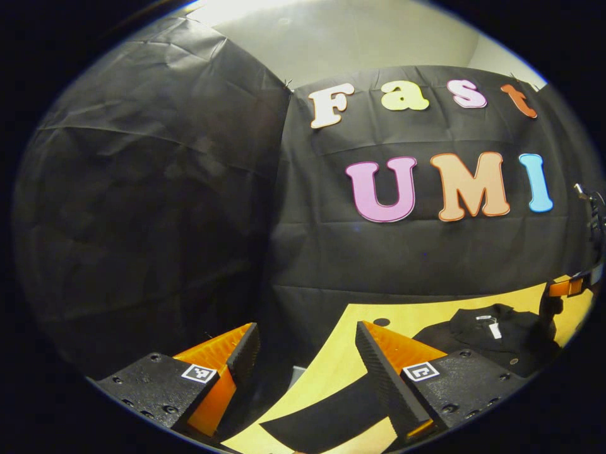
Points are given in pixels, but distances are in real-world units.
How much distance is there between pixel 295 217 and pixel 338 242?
24.8cm

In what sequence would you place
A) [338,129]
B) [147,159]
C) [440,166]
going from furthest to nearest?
[338,129]
[440,166]
[147,159]

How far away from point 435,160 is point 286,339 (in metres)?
1.269

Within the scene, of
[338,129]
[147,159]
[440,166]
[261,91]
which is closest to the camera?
[147,159]

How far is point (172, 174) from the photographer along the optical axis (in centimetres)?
37.6

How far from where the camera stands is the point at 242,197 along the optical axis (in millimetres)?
677

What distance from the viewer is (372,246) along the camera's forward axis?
0.783 m

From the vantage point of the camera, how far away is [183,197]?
41.5 centimetres

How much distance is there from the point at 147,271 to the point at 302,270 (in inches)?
28.36

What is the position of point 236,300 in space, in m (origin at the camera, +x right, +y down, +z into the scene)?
(-0.233, 0.290, 0.626)

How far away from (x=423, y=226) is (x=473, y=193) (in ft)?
0.873

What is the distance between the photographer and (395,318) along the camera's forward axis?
498 millimetres

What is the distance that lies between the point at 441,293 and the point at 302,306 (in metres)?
0.668

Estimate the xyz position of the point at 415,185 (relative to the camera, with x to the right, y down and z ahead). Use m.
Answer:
(0.440, -0.190, 0.684)

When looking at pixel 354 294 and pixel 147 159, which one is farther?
pixel 354 294

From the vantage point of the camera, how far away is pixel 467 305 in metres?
0.444

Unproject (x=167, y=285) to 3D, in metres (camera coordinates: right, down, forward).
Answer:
(-0.308, 0.150, 0.358)

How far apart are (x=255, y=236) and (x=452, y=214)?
0.779 m

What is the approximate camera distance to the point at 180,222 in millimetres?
408

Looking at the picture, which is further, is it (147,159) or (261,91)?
(261,91)

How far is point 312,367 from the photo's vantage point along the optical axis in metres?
0.337

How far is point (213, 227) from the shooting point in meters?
0.532

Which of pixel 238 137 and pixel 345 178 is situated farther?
pixel 345 178
